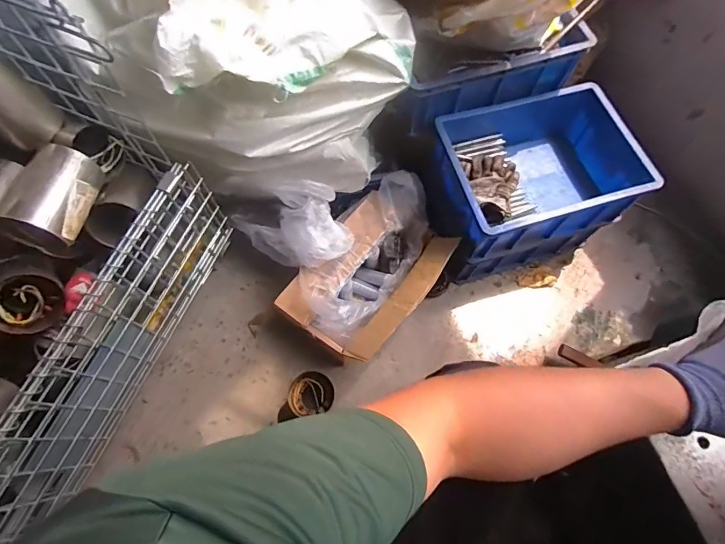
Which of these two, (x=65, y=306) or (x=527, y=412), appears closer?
(x=527, y=412)

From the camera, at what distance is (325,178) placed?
0.863 m

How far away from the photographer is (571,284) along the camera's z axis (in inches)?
40.74

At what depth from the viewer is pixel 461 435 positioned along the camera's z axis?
1.184 ft

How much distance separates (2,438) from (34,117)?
1.477 feet

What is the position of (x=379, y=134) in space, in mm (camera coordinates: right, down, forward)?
(41, -336, 990)

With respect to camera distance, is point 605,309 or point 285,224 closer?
point 285,224

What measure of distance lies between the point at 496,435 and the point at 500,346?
0.628 m

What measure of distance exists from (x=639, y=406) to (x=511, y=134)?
0.787m

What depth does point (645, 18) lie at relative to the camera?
1.075 metres

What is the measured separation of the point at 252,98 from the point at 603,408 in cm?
71.0

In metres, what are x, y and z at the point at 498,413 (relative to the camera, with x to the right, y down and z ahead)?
(0.129, 0.133, 0.381)

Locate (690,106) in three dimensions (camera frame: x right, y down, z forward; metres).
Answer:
(0.853, -0.430, 1.041)

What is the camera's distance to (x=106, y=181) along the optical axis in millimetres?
680

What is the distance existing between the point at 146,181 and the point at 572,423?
74.7 centimetres

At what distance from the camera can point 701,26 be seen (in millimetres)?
972

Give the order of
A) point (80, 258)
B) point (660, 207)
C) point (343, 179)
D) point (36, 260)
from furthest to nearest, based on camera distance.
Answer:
point (660, 207), point (343, 179), point (80, 258), point (36, 260)

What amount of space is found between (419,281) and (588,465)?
19.01 inches

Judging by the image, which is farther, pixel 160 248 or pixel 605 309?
pixel 605 309

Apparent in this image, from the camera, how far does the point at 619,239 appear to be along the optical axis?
1.072 m

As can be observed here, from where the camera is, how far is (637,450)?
70.9 centimetres

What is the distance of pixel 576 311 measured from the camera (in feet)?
3.325

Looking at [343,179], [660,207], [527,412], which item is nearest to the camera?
[527,412]
